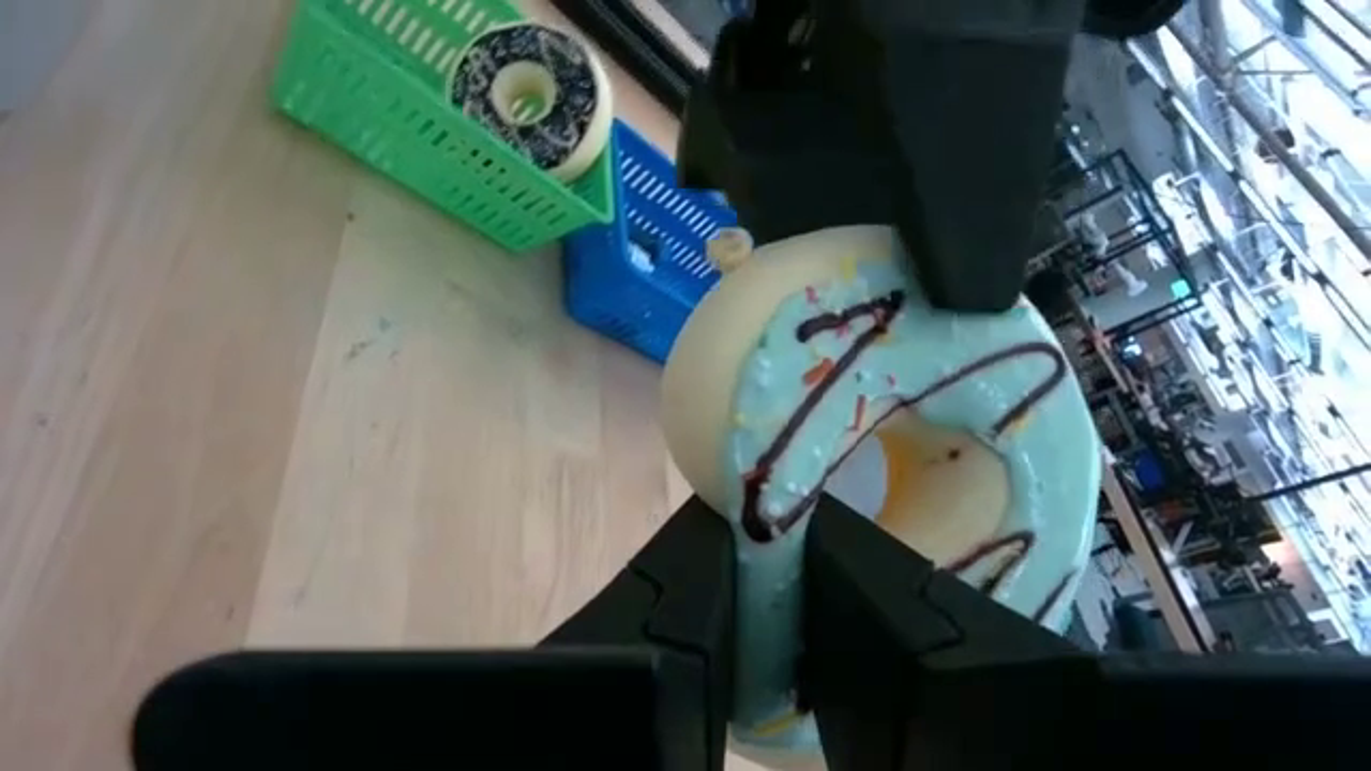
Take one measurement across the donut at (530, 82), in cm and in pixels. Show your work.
Actual size ≈ 7.6 cm
Edges: (471, 43), (608, 139)
Apparent size = √((608 - 471)² + (139 - 43)²) = 167 px
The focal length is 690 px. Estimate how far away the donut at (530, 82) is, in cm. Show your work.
Distance = focal length × actual size / apparent size = 690 × 7.6 / 167 = 31.4 cm
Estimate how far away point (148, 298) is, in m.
0.210
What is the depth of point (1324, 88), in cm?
370.4
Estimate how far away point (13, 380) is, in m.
0.177
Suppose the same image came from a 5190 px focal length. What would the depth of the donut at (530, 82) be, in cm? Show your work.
Distance = focal length × actual size / apparent size = 5190 × 7.6 / 167 = 236.2 cm
